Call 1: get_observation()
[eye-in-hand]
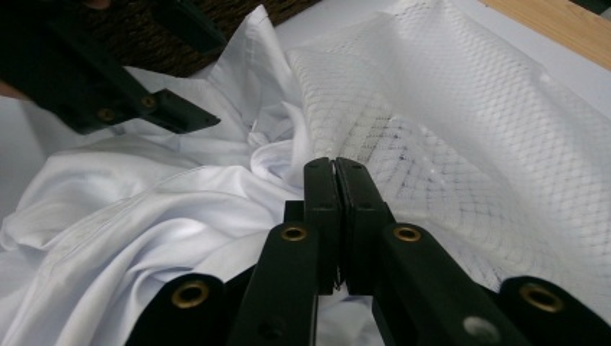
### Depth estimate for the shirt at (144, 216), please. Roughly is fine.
18 cm

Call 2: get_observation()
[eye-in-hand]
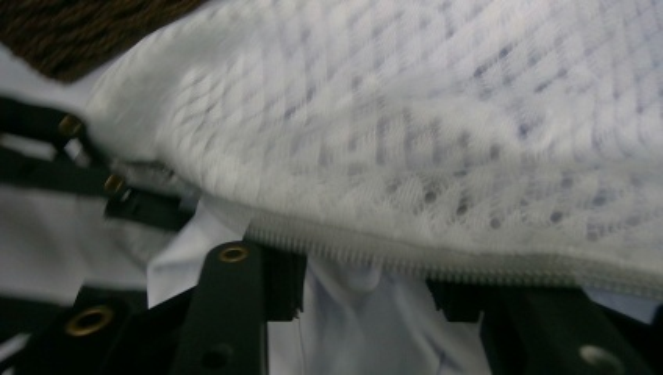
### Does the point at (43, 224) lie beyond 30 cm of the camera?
No

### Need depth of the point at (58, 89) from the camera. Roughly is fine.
19 cm

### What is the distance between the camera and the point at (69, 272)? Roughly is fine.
16 cm

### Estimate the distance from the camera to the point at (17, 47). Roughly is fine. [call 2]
16 cm

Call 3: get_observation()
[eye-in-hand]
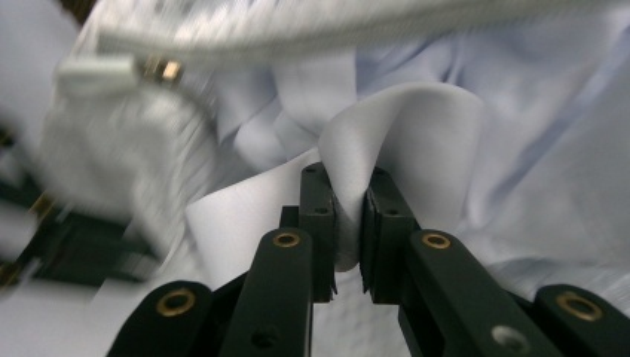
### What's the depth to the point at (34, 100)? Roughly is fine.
16 cm

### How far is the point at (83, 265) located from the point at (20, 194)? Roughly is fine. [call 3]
3 cm

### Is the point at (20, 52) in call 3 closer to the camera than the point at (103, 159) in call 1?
Yes

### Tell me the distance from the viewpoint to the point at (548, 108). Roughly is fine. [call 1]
24 cm

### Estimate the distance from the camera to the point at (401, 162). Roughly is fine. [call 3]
9 cm

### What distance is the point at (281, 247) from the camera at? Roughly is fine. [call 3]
7 cm

